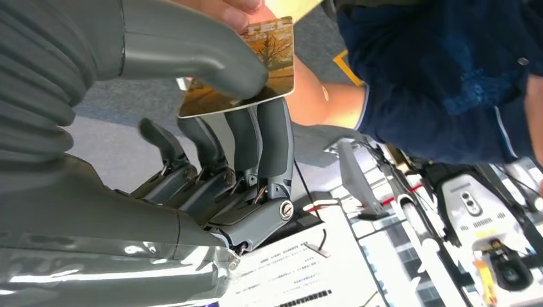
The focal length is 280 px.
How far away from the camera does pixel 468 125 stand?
432 millimetres

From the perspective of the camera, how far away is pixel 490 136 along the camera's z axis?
423mm

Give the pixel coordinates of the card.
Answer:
(280, 65)

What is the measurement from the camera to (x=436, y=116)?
0.438m

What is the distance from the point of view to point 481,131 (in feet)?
1.401

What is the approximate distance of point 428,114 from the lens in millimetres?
439
